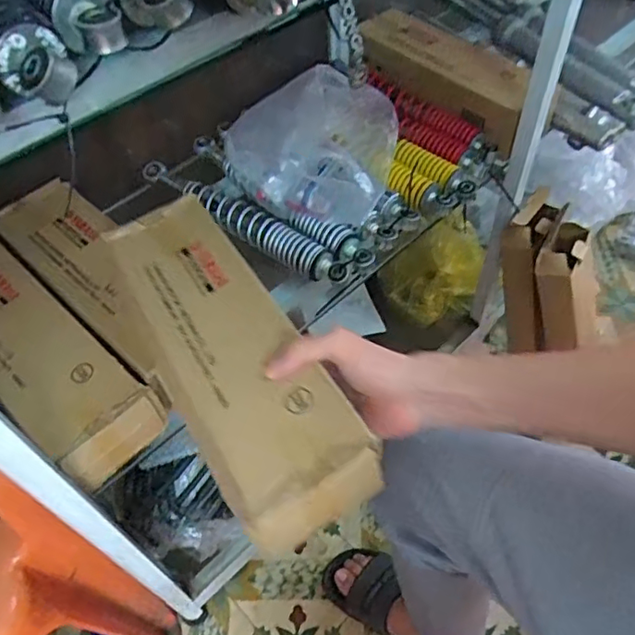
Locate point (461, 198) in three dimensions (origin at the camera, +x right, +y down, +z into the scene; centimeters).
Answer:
(18.9, -15.6, 74.6)

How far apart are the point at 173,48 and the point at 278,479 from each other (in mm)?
301

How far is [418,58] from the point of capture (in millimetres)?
820

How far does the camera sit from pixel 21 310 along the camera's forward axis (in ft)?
1.988

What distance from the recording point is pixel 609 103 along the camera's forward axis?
33.36 inches

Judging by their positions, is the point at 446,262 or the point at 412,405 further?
the point at 446,262

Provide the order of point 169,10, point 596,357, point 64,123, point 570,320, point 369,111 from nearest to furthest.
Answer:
point 64,123 < point 169,10 < point 596,357 < point 369,111 < point 570,320

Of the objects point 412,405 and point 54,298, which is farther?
point 54,298

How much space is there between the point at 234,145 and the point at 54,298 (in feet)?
0.899

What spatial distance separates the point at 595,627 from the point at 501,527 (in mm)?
91

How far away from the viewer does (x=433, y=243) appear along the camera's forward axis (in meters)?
1.126

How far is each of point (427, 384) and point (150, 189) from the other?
515mm

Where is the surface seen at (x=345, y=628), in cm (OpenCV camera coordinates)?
(4.4, 48.7, 89.7)

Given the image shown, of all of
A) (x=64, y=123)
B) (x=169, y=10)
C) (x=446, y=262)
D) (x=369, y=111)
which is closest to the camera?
(x=64, y=123)

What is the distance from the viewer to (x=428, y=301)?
3.586ft

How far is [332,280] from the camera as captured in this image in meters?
0.688

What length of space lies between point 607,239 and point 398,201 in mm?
776

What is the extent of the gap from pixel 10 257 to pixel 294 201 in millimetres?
335

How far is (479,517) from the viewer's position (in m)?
0.478

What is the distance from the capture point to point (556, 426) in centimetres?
41.9

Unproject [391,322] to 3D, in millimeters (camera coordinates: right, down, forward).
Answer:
(140, 9, 1078)

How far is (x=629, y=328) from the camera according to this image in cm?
118.9

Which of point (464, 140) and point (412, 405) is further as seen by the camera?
point (464, 140)
